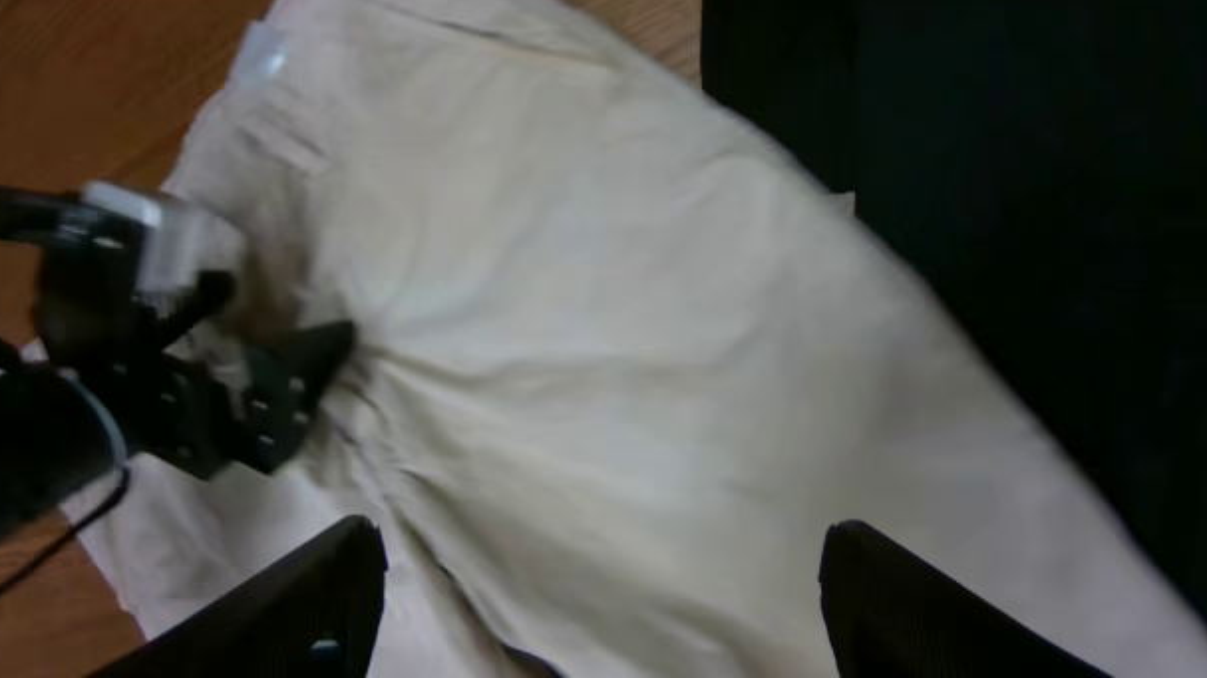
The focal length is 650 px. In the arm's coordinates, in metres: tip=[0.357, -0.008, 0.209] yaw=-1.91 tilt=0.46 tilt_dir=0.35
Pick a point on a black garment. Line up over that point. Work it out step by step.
Black garment: pixel (1007, 94)
Going straight down, the gripper lands at: (743, 358)
Gap right in the picture ≈ 0.098 m
Gap up in the picture ≈ 0.108 m
Picture right, in the arm's axes = (cos(yaw), sin(yaw)) = (cos(-1.91), sin(-1.91)) = (-0.333, -0.943)
Picture up, in the arm's axes = (-sin(yaw), cos(yaw)) = (0.943, -0.333)
Move = gap right × picture right + gap up × picture up = 0.098 × (-0.333, -0.943) + 0.108 × (0.943, -0.333) = (0.069, -0.128) m
Goal = tip + move = (0.357, -0.008) + (0.069, -0.128) = (0.426, -0.136) m
Distance to move = √(0.069² + (-0.128)²) = 0.145 m
Lined up before moving (within 0.02 m)? 0.145 ≥ 0.02, so no
